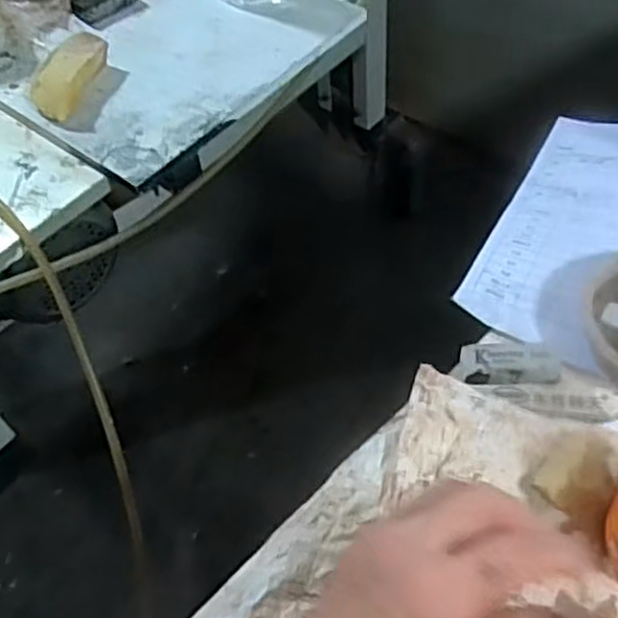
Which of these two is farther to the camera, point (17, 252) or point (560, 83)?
point (560, 83)

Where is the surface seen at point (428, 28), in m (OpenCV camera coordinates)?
(0.275, -0.645, 1.725)

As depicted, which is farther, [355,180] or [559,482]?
[355,180]

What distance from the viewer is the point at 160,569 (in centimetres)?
135.1

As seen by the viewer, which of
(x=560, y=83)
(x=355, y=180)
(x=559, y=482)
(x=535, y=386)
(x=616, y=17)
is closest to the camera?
(x=559, y=482)

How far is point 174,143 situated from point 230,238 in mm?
1100

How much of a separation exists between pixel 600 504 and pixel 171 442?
1145 mm

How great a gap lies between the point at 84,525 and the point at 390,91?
1.248 meters

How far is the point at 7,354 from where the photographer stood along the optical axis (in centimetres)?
170.2

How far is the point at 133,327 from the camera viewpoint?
169.4 centimetres

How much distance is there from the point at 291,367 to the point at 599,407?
112.9 cm

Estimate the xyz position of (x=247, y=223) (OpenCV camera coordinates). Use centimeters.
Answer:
(-14.9, -20.7, 181.5)

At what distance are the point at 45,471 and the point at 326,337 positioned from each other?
2.153ft

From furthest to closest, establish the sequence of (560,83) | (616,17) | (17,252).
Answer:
(560,83), (616,17), (17,252)

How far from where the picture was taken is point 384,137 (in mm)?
1974

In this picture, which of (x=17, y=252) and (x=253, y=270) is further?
(x=253, y=270)

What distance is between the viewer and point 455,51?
1.776m

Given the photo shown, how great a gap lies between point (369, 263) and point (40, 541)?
35.90 inches

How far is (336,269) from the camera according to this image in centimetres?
174.3

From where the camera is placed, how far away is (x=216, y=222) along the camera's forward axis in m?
1.838

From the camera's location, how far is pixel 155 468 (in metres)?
1.463

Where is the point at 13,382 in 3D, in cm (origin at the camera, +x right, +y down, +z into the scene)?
(-67.8, 16.9, 171.4)

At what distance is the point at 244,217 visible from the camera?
71.73 inches
